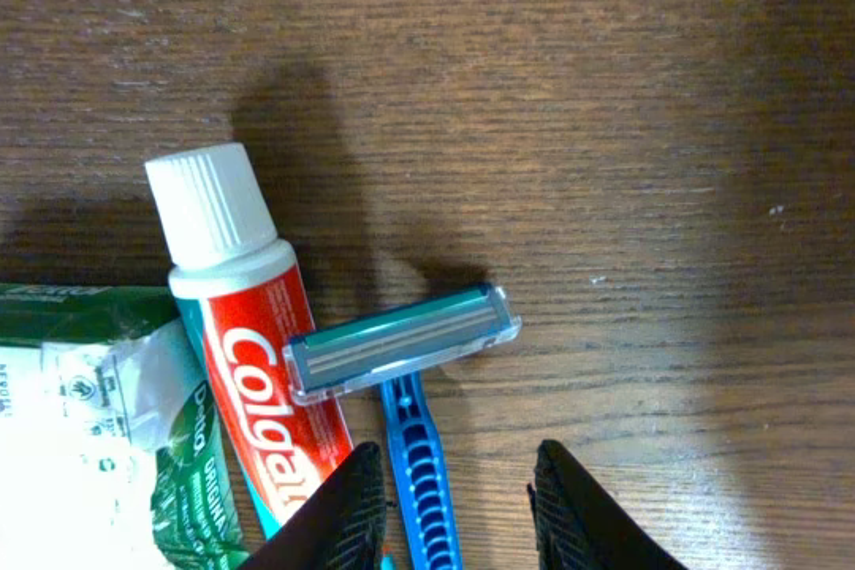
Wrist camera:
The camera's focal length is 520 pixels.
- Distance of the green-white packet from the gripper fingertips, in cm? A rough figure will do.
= 7
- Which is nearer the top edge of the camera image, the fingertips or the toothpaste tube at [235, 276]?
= the toothpaste tube at [235, 276]
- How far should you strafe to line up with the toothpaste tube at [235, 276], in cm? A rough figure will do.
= left by 4
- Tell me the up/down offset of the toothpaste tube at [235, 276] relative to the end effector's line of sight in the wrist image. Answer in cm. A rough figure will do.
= up by 4
